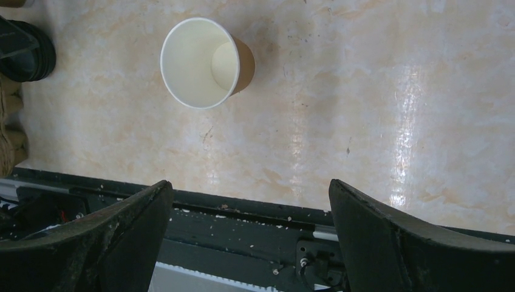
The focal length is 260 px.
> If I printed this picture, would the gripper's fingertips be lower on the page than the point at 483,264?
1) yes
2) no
2
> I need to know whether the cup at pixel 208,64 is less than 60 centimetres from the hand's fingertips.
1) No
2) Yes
2
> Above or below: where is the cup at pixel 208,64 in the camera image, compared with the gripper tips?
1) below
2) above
2
